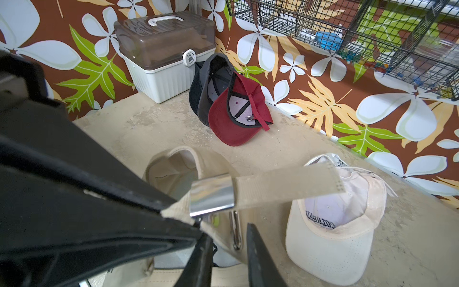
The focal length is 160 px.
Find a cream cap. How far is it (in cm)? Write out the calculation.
Pixel: (332, 238)
Opposite edges: (310, 273), (356, 167)
Apparent size = sqrt((356 - 310)^2 + (273 - 167)^2) = 116 px
Actual size ≈ 26.0 cm
Depth = focal length * actual size / apparent size = 160 * 26.0 / 116 = 35.9 cm
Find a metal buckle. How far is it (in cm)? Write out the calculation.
Pixel: (212, 197)
Opposite edges: (190, 200), (234, 190)
Apparent size = sqrt((234 - 190)^2 + (200 - 190)^2) = 45 px
Actual size ≈ 2.0 cm
Depth = focal length * actual size / apparent size = 160 * 2.0 / 45 = 7.1 cm
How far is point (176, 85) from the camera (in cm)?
62.4
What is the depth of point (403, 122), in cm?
47.5
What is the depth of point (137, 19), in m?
0.54
